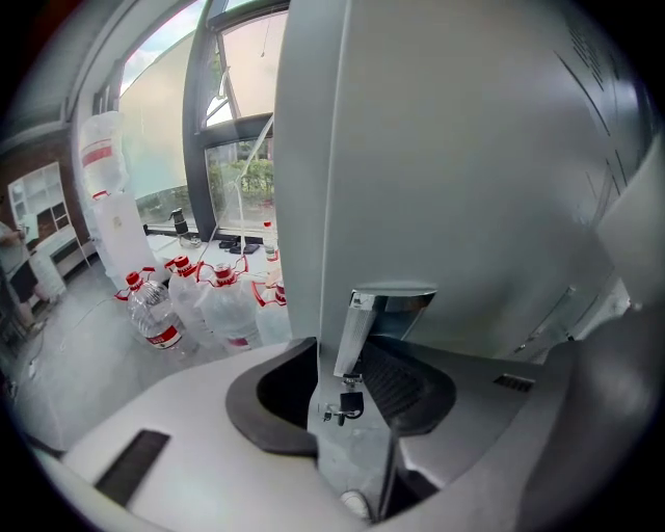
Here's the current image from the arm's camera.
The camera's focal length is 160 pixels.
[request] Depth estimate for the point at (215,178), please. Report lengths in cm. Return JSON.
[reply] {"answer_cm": 84.5}
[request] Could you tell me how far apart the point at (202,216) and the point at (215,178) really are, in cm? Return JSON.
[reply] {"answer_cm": 28.2}
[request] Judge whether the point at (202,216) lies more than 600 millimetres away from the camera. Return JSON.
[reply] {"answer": true}
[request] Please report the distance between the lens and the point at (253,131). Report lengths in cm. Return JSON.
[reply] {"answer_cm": 68.0}
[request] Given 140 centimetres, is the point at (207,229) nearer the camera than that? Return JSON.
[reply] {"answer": true}
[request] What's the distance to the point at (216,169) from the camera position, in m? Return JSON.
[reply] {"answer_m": 0.817}
